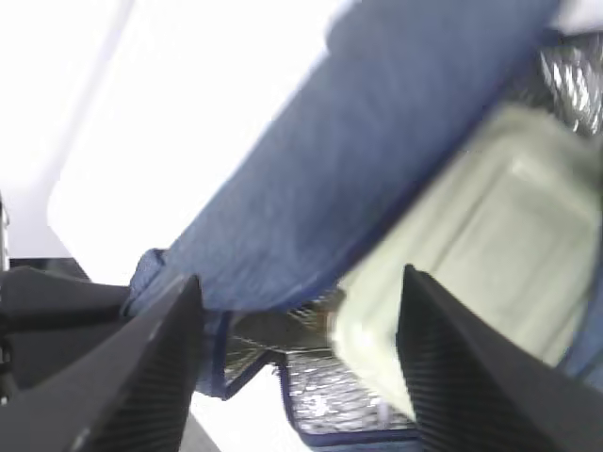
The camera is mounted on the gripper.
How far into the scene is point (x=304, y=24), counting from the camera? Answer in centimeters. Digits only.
42.1
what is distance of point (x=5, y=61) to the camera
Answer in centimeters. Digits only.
52.3
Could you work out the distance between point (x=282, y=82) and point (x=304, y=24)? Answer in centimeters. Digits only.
5.5
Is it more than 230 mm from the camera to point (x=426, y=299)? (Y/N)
N.
